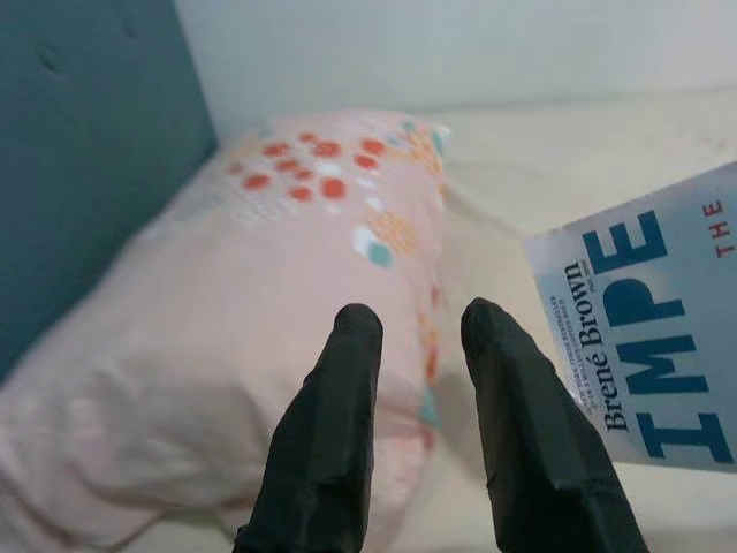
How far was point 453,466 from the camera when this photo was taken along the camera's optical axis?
1.258 feet

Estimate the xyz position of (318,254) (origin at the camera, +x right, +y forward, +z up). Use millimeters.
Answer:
(-44, 379, 19)

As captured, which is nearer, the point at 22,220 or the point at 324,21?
the point at 22,220

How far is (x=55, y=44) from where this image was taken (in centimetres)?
51.9

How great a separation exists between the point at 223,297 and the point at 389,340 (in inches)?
4.94

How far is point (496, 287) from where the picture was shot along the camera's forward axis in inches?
21.40

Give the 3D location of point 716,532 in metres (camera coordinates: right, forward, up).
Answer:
(0.246, 0.337, -0.183)

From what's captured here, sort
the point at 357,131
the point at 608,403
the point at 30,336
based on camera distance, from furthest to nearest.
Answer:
the point at 357,131, the point at 30,336, the point at 608,403

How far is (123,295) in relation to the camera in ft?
1.215

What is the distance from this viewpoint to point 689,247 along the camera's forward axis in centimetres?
19.6

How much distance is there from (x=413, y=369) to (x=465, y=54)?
2.583 ft

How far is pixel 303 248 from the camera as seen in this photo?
0.382 m

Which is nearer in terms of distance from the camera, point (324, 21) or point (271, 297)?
point (271, 297)

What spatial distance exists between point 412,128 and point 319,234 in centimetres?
28.7

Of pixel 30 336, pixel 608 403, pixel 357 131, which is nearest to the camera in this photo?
pixel 608 403

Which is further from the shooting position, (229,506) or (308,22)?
(308,22)

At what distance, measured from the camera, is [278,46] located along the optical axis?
91.0 centimetres

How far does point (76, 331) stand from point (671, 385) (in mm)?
397

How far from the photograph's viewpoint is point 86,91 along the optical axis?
567 mm

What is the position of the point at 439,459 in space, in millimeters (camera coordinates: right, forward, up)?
(55, 389, -151)

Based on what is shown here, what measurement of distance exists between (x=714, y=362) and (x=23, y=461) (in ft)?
1.367

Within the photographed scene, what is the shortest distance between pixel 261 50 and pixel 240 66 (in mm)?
55

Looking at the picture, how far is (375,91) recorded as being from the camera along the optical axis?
38.08 inches
